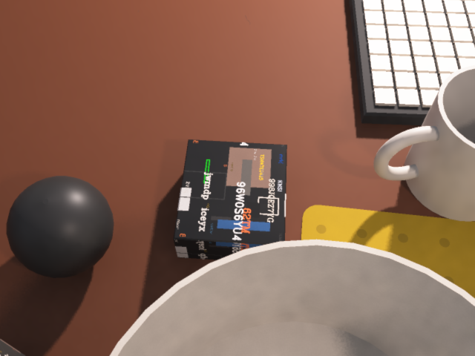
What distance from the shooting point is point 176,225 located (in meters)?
0.34

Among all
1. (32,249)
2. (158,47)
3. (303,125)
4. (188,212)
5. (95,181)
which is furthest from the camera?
(158,47)

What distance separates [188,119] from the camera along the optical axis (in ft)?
1.40

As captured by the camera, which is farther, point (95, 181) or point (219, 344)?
point (95, 181)

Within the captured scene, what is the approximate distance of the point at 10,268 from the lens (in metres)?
0.36

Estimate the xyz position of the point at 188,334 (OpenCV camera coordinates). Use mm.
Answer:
(-27, 86, 278)

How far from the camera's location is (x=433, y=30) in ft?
1.50

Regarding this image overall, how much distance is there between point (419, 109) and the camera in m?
0.41

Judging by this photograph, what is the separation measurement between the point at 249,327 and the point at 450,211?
0.550ft

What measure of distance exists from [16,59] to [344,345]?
1.217 feet

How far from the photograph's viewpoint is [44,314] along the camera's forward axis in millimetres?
339

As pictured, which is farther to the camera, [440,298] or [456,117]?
[456,117]

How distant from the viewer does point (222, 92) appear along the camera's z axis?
442 millimetres

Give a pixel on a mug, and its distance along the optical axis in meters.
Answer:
[443, 153], 0.334 meters

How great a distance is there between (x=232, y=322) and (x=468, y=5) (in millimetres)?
371

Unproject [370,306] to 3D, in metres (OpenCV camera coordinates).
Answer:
(0.074, 0.071, 0.283)

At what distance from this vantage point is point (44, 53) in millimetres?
468
